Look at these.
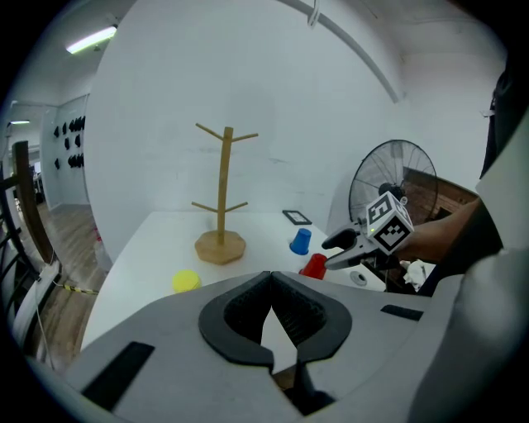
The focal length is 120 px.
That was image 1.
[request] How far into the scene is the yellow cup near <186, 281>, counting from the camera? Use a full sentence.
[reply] The distance from the camera to the yellow cup near <186, 281> is 6.9 inches.
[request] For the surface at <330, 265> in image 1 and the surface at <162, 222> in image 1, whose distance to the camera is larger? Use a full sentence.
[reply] As for the surface at <330, 265> in image 1 and the surface at <162, 222> in image 1, the farther away is the surface at <162, 222> in image 1.
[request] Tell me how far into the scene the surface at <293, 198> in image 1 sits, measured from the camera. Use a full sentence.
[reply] The range from the camera to the surface at <293, 198> in image 1 is 29.2 inches.
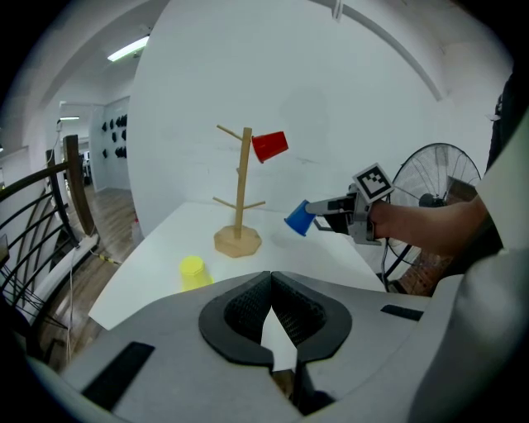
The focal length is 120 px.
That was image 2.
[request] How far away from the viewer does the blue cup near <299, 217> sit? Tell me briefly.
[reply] The blue cup near <299, 217> sits 11.5 inches from the camera.
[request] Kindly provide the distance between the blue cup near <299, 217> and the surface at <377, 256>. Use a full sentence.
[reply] In the real scene, the blue cup near <299, 217> and the surface at <377, 256> are separated by 53.2 inches, point to point.
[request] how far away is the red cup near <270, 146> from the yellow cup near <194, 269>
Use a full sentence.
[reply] The yellow cup near <194, 269> and the red cup near <270, 146> are 12.1 inches apart.
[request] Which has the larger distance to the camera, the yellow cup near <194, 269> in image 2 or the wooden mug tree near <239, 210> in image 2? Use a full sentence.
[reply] Of the two, the yellow cup near <194, 269> in image 2 and the wooden mug tree near <239, 210> in image 2, the farther is the wooden mug tree.
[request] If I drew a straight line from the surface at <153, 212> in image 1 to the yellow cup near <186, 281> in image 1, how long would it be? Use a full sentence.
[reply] A straight line from the surface at <153, 212> in image 1 to the yellow cup near <186, 281> in image 1 would be 19.5 inches long.
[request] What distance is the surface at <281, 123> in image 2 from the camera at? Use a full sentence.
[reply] The depth of the surface at <281, 123> in image 2 is 19.2 inches.
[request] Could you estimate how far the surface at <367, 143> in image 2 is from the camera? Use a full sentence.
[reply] The range from the camera to the surface at <367, 143> in image 2 is 21.1 inches.
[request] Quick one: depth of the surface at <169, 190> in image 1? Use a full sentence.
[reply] The distance between the lens and the surface at <169, 190> in image 1 is 18.6 inches.
